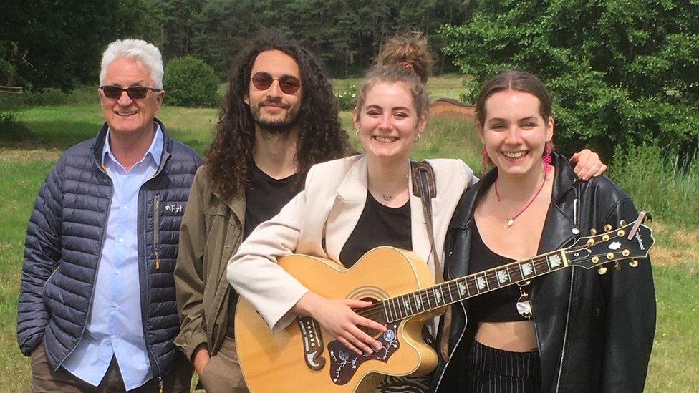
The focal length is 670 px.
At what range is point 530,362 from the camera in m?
2.47

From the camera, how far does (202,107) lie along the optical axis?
45188 mm

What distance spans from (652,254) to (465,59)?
26.1 feet

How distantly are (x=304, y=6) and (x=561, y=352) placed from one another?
75.6 meters

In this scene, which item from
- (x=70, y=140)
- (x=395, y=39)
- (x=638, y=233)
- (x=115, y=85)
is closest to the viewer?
(x=638, y=233)

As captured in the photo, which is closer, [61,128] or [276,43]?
[276,43]

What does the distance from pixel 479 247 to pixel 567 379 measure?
57 centimetres

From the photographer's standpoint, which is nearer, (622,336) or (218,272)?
(622,336)

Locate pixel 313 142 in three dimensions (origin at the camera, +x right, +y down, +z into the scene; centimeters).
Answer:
(-18, -27, 335)

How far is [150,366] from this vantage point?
3.13 meters

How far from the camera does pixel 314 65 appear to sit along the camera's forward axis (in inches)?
136

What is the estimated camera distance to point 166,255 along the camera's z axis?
3160 mm

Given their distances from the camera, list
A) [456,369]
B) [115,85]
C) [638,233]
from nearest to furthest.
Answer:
[638,233]
[456,369]
[115,85]

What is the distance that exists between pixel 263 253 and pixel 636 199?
9.93 metres

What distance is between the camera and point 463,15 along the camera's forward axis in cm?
7500

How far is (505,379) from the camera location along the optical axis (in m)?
2.51

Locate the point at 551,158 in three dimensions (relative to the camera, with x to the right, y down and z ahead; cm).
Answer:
(80, -15, 268)

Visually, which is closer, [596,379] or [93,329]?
[596,379]

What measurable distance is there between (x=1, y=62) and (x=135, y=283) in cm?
2110

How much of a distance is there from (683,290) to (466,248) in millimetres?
5948

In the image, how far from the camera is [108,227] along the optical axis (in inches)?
121

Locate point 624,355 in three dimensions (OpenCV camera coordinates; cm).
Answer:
(96, 55, 235)

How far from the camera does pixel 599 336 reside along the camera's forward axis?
7.97 feet
